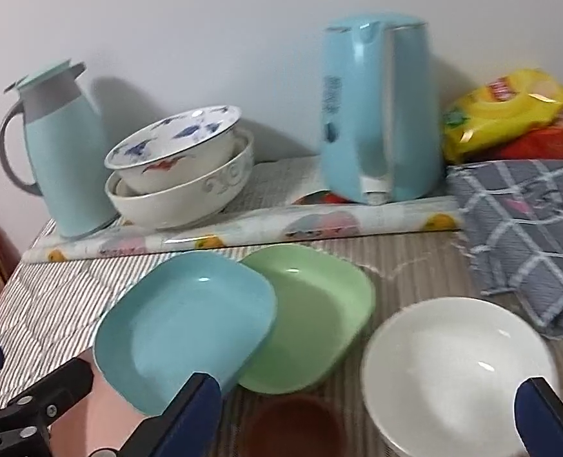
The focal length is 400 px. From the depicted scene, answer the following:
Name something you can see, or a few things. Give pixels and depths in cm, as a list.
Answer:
- blue plate (179, 323): 32.6 cm
- white bowl (453, 381): 24.7 cm

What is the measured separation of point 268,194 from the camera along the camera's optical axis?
516 millimetres

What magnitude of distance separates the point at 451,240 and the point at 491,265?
2.79 inches

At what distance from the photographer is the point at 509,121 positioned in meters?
0.40

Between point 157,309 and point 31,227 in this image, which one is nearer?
point 157,309

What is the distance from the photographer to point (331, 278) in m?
0.36

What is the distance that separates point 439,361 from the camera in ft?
0.83

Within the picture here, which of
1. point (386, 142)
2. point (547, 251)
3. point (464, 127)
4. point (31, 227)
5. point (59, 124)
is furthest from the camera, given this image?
point (31, 227)

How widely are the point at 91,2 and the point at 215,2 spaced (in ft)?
0.67

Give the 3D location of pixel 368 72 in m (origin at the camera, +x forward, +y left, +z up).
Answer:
(0.316, -0.069, 0.135)

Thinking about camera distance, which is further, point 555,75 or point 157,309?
point 555,75

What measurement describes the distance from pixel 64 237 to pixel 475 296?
561mm

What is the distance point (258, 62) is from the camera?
518 millimetres

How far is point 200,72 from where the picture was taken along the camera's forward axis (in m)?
0.53

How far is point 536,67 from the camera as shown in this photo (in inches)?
17.64

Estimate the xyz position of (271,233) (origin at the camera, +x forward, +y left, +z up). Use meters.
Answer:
(0.422, 0.010, -0.005)

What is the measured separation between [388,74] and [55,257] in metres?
0.48

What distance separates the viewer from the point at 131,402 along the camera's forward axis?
24.8 cm
